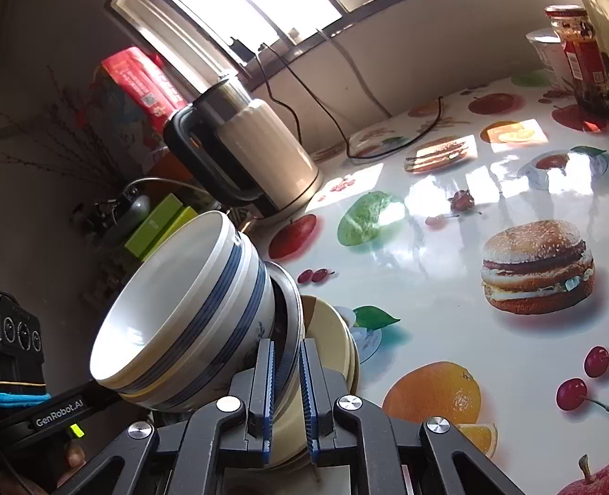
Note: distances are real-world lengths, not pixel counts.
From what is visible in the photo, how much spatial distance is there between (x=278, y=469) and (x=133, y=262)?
1.994ft

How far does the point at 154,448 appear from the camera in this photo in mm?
54

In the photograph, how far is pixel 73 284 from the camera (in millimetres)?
804

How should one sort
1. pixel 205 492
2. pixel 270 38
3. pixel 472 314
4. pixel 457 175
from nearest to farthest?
pixel 205 492 → pixel 472 314 → pixel 457 175 → pixel 270 38

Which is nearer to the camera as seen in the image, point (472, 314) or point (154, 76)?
point (472, 314)

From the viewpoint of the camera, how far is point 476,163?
0.27 meters

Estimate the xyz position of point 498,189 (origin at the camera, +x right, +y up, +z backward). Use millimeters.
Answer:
(184, 59, -223)

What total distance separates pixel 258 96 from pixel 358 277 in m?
0.53

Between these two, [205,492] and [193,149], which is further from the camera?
[193,149]

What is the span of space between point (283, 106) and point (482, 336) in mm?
598

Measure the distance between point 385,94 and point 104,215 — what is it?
650 millimetres

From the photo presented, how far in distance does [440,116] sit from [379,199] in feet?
0.71

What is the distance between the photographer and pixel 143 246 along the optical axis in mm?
497

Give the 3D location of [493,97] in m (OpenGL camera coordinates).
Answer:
(0.304, 0.244, -0.338)

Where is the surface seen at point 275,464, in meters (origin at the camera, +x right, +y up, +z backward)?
(-0.015, -0.128, -0.134)

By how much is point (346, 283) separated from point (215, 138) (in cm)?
27.8

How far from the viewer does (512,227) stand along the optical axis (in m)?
0.19

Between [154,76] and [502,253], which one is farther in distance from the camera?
[154,76]

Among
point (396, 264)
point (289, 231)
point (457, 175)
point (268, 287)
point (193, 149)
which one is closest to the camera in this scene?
point (268, 287)

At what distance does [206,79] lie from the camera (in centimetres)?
68.0

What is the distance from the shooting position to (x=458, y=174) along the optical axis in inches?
10.76

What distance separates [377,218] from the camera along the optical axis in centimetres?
30.8

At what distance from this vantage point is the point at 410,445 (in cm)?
6.1
